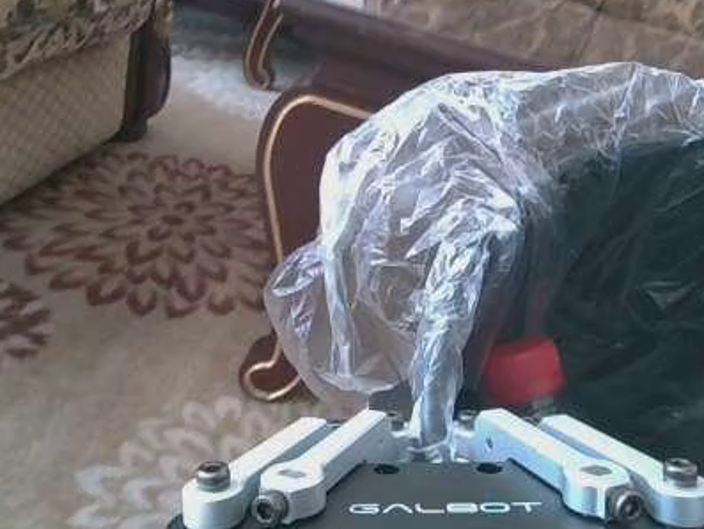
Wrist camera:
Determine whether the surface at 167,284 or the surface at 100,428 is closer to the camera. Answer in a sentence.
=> The nearer one is the surface at 100,428.
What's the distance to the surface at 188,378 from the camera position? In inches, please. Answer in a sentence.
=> I'd say 35.9 inches.
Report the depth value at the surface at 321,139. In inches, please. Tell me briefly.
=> Roughly 28.9 inches from the viewpoint.
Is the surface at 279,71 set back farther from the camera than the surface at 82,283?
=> yes
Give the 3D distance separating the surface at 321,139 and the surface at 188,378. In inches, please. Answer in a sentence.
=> The distance is about 14.7 inches.
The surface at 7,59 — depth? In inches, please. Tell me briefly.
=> Close to 33.4 inches.
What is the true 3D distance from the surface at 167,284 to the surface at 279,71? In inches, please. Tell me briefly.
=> Roughly 46.7 inches.
